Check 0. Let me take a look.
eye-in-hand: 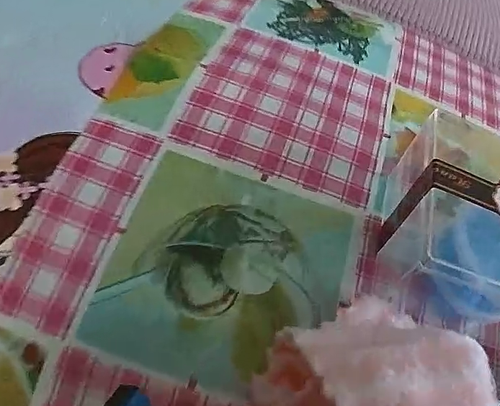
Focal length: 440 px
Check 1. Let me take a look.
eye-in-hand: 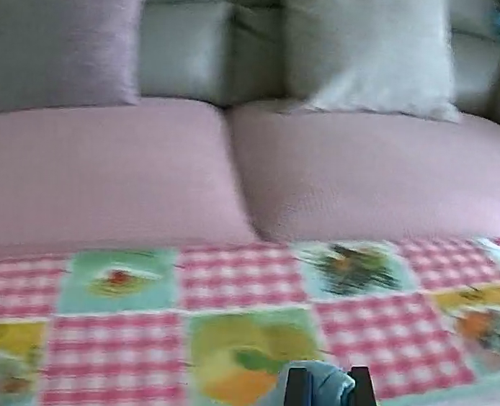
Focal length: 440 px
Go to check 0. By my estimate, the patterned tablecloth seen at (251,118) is 26.8 centimeters from the camera.
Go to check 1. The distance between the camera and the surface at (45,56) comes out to 77.7 centimeters.
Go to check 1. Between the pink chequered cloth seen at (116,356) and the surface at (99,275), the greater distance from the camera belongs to the surface at (99,275).
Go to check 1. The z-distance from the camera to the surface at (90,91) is 82.2 centimeters.
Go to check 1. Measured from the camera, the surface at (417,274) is 45.1 centimeters away.
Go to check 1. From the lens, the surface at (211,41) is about 97.6 centimeters away.
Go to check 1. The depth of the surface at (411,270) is 45.6 centimeters.
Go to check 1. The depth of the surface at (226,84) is 101.0 centimeters.
